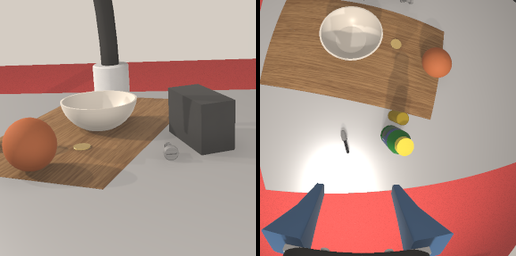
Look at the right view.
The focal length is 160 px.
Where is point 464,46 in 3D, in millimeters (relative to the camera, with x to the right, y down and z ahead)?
(221, -219, 359)

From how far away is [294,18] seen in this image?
0.246m

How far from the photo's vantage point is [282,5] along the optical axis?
0.753 feet

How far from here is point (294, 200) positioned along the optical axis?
0.954 m

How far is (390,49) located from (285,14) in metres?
0.266

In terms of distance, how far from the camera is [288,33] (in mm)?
250

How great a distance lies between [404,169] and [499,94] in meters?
0.388

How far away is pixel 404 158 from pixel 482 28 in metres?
0.469

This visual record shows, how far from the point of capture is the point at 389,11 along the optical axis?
0.978ft

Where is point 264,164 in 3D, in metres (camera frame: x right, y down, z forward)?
(-0.292, 0.090, 0.281)

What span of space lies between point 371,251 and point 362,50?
1.665 meters

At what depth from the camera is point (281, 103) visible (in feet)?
0.900

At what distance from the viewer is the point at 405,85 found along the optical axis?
1.098ft

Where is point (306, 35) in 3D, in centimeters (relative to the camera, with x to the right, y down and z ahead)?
(-16.9, -20.4, 26.2)

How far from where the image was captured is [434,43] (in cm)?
33.6

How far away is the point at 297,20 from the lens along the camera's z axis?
0.250 metres
